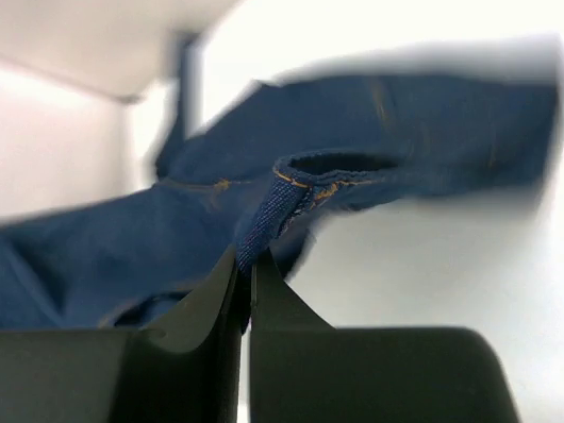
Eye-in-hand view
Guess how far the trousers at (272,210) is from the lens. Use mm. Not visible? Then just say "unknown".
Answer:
127
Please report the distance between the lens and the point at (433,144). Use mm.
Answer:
340
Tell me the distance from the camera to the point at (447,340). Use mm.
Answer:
34
